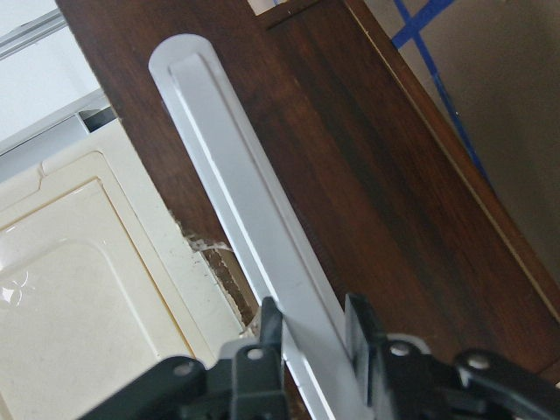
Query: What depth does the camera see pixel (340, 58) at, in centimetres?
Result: Looks like 31.1 centimetres.
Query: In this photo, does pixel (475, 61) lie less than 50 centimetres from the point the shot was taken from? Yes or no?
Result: Yes
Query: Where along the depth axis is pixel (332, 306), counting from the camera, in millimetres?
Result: I'd estimate 148 millimetres.
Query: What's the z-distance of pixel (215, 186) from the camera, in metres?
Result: It's 0.152 metres away.
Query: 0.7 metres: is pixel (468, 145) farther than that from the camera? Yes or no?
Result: No
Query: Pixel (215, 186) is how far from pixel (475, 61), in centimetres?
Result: Somewhere around 18.5 centimetres.
